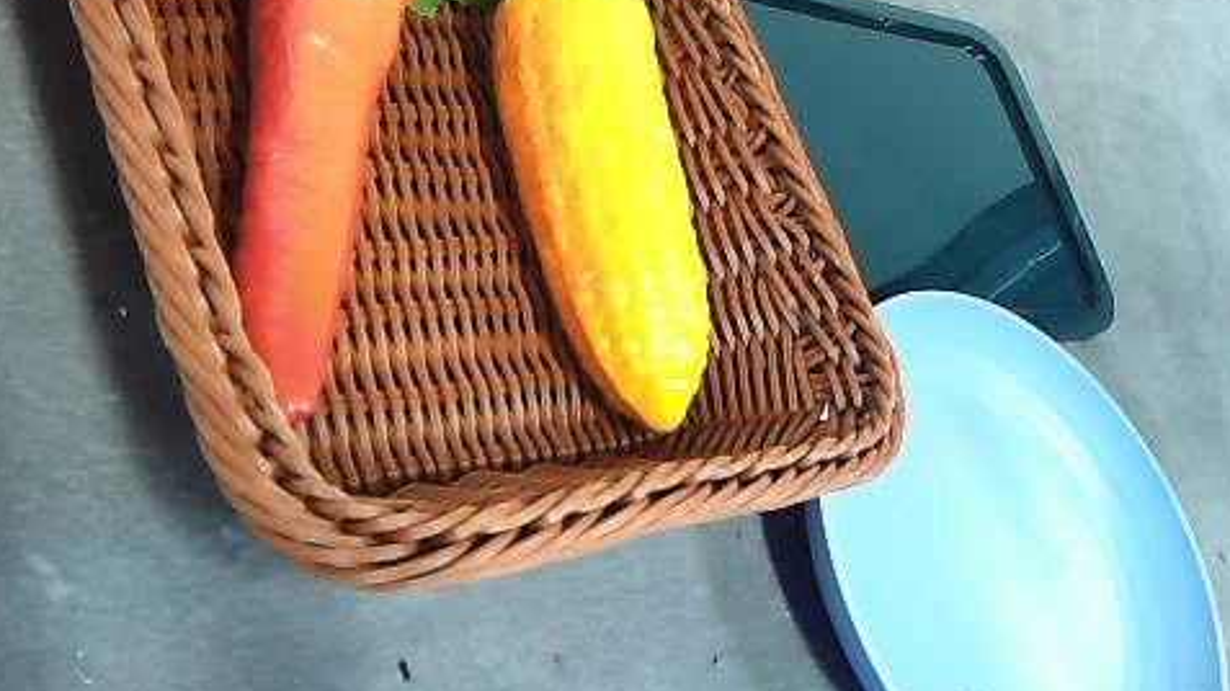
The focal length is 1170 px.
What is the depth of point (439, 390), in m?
0.309
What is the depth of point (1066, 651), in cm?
43.1
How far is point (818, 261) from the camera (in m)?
0.339
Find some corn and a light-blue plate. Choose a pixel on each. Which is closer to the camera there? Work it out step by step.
Corn: pixel (578, 70), depth: about 32.1 cm
Light-blue plate: pixel (1019, 571), depth: about 43.3 cm
Comparison: 32.1 < 43.3
Closer to the camera: corn
